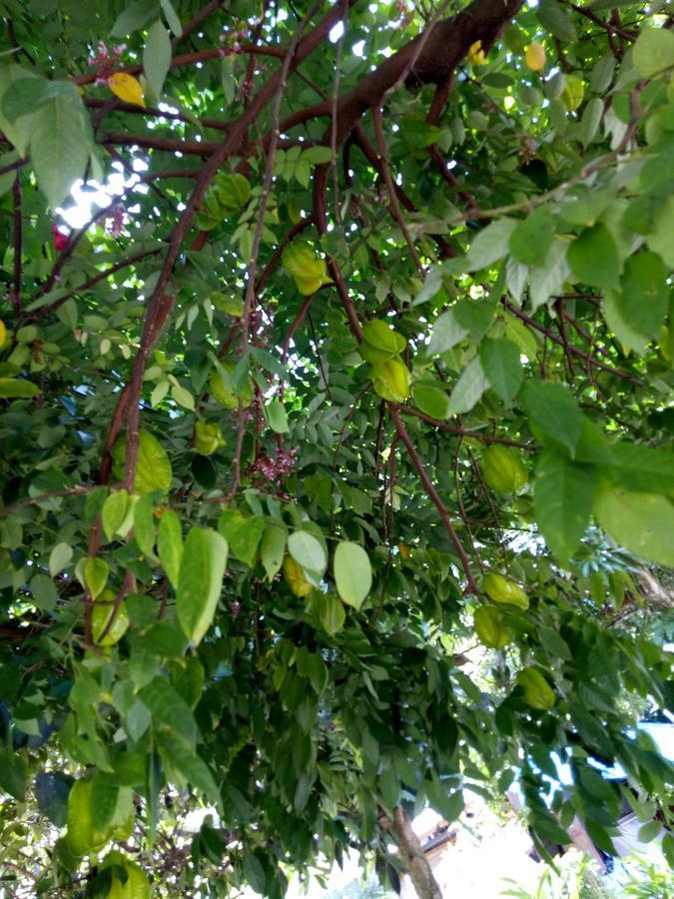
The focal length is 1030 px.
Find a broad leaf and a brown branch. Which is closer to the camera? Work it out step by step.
Broad leaf: at (200, 581), depth: about 85.0 cm
Brown branch: at (187, 60), depth: about 133.0 cm
Compare the depths: 85.0 < 133.0
Answer: broad leaf
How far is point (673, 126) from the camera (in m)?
0.811
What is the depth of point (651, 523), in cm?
76.4
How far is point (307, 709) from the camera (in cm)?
152.3
